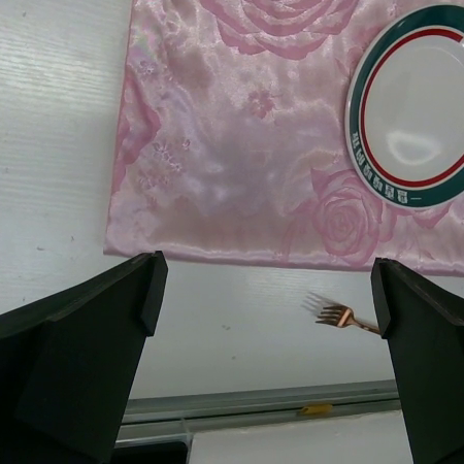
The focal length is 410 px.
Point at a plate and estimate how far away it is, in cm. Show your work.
Position in the image: (430, 98)
Opposite edges: (412, 206), (446, 4)
Span in pixels = √((446 - 412)² + (206 - 4)²) = 205 px
Physical span ≈ 20.1 cm
Depth = focal length · physical span / span in pixels = 410 · 20.1 / 205 = 40.2 cm
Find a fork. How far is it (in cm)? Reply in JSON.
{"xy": [336, 315], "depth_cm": 46.5}
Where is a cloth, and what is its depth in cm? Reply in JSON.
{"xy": [233, 172], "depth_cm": 37.0}
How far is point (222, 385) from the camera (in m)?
0.445
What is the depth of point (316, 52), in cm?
36.0
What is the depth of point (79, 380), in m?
0.095
